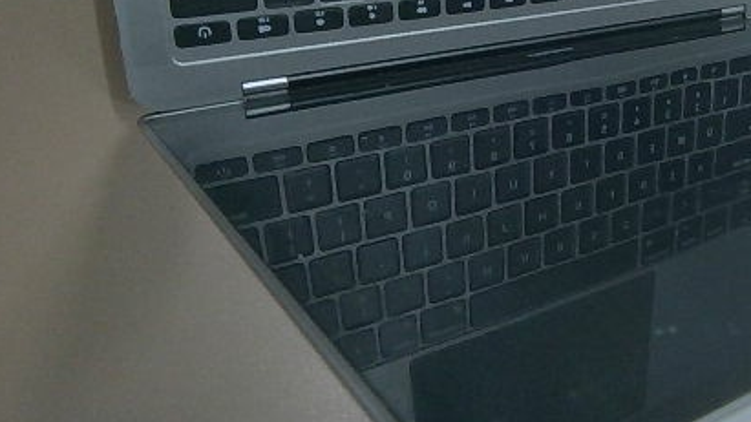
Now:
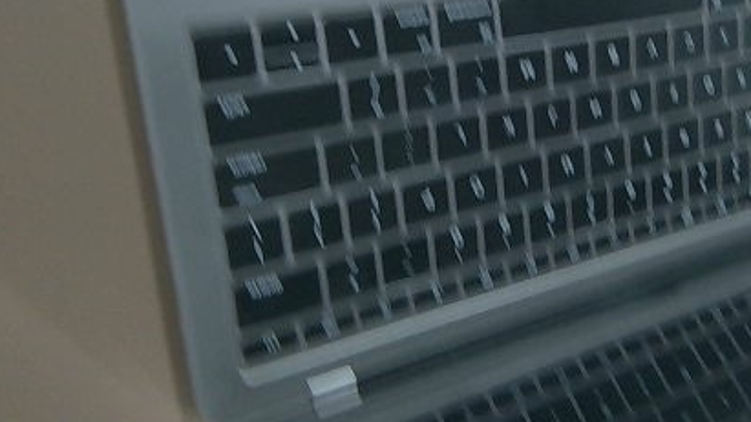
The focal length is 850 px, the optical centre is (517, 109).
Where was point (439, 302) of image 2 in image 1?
[372, 19]
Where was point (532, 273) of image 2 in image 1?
[466, 7]
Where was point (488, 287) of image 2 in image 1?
[422, 13]
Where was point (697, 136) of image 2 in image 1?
out of view
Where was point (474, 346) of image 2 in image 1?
[406, 71]
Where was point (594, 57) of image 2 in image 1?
out of view
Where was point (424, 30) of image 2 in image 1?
out of view
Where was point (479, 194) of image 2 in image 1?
out of view
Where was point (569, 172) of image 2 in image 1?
out of view
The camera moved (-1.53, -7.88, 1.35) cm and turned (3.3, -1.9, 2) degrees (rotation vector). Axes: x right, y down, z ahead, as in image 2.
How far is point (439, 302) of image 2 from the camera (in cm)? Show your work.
In image 1: (372, 19)
Lens distortion: small
Corrected for the turn = (372, 19) rotated by (-3.3, 1.9, -2) degrees = (399, 73)
Shift in y = 73 - 302 = -229 px
Pixels from centre = 73 - 109 = -36 px
Depth = (focal length * move down - pixels from centre * move ahead) / shift = (850 * (-7.88) - (-36) * 1.35) / (-229) = (-6698 - (-48.6)) / (-229) = -6649.4 / (-229) = 29.0 cm
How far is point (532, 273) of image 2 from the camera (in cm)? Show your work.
In image 1: (466, 7)
Lens distortion: small
Corrected for the turn = (466, 7) rotated by (-3.3, 1.9, -2) degrees = (492, 58)
Shift in y = 58 - 273 = -215 px
Pixels from centre = 58 - 109 = -51 px
Depth = (focal length * move down - pixels from centre * move ahead) / shift = (850 * (-7.88) - (-51) * 1.35) / (-215) = (-6698 - (-68.85)) / (-215) = -6629.15 / (-215) = 30.8 cm
